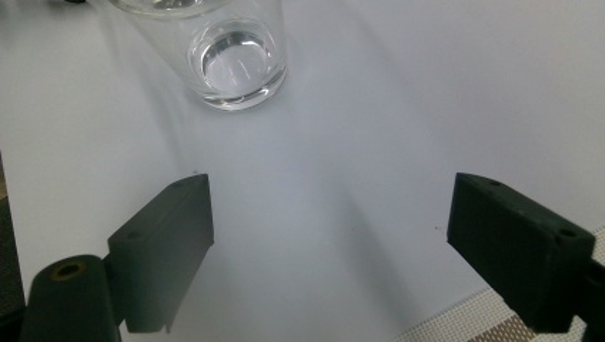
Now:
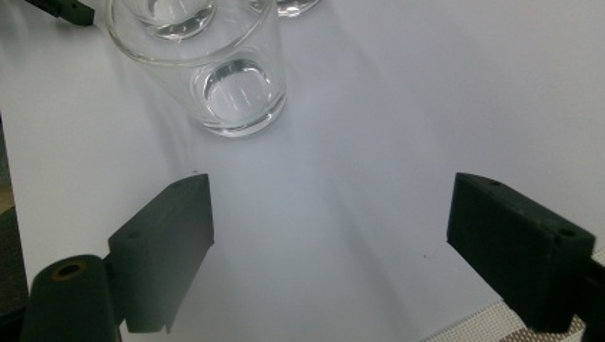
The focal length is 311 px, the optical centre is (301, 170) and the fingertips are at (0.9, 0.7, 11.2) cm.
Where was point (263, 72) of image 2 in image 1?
[263, 45]
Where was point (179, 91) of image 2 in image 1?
[173, 56]
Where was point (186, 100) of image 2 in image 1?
[181, 65]
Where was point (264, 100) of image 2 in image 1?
[264, 73]
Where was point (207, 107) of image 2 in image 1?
[205, 81]
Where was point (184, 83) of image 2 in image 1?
[180, 49]
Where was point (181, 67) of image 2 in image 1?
[175, 19]
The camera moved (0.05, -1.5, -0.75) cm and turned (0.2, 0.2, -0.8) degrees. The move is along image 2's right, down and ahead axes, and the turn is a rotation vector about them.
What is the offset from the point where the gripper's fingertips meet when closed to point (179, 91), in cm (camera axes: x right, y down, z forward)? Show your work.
In image 1: (173, 56)
Lens distortion: small
Without the rotation = (173, 56) rotated by (-0.2, -0.2, 0.8) degrees = (173, 55)
Shift in y = 55 - 91 = -36 px
Pixels from centre = 55 - 170 = -115 px
Depth = (focal length × move down - pixels from centre × move ahead) / shift = (311 × (-1.5) - (-115) × (-0.75)) / (-36) = (-466.5 - 86.25) / (-36) = -552.75 / (-36) = 15.4 cm
Right of the camera = (x - centre x) × depth / focal length = (179 - 301) × 15.4 / 311 = -6.0 cm
Down from the camera = (y - centre y) × depth / focal length = (91 - 170) × 15.4 / 311 = -3.9 cm
From the fingertips = (right, down, depth) - fingertips = (-6.0, -3.9, 15.4) - (0.9, 0.7, 11.2) = (-6.9, -4.6, 4.2) cm
Between the fingers? no
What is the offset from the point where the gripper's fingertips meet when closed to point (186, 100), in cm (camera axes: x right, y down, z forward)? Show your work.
In image 1: (181, 65)
Lens distortion: small
Without the rotation = (181, 65) rotated by (-0.2, -0.2, 0.8) degrees = (181, 64)
Shift in y = 64 - 100 = -36 px
Pixels from centre = 64 - 170 = -106 px
Depth = (focal length × move down - pixels from centre × move ahead) / shift = (311 × (-1.5) - (-106) × (-0.75)) / (-36) = (-466.5 - 79.5) / (-36) = -546 / (-36) = 15.2 cm
Right of the camera = (x - centre x) × depth / focal length = (186 - 301) × 15.2 / 311 = -5.6 cm
Down from the camera = (y - centre y) × depth / focal length = (100 - 170) × 15.2 / 311 = -3.4 cm
From the fingertips = (right, down, depth) - fingertips = (-5.6, -3.4, 15.2) - (0.9, 0.7, 11.2) = (-6.5, -4.1, 4.0) cm
Between the fingers? no
